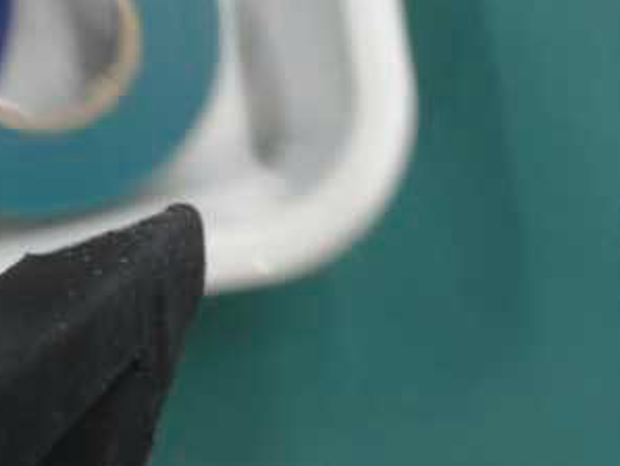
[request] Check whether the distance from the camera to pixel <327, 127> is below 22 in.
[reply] yes
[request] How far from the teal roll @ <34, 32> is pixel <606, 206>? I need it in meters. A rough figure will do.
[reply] It comes to 0.13 m.
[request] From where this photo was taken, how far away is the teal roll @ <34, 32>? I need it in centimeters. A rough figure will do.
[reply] 29 cm from the camera.
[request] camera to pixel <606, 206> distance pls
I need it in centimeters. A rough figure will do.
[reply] Maybe 26 cm.
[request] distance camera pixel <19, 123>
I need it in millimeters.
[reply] The camera is 258 mm from pixel <19, 123>.
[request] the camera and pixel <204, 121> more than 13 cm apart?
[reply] yes
